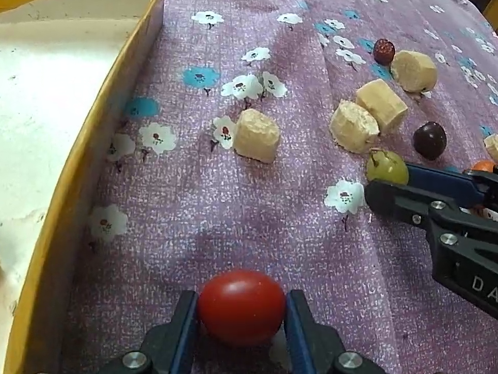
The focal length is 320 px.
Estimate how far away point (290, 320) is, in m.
0.106
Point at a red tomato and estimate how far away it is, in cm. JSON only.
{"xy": [240, 306], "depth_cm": 10.7}
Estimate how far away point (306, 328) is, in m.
0.094
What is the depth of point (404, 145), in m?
0.199
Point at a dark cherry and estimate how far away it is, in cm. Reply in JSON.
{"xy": [430, 138], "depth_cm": 18.7}
